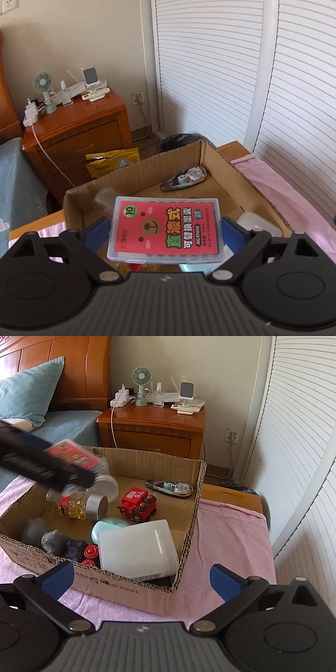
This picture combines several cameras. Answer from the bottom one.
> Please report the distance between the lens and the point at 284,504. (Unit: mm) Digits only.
701
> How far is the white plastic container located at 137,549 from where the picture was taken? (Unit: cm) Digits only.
22.1
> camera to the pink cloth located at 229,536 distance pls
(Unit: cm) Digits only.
33.1
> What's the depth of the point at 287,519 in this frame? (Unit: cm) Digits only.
65.7
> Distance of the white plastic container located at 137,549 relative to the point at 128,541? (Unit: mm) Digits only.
14
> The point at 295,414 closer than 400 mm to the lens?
no
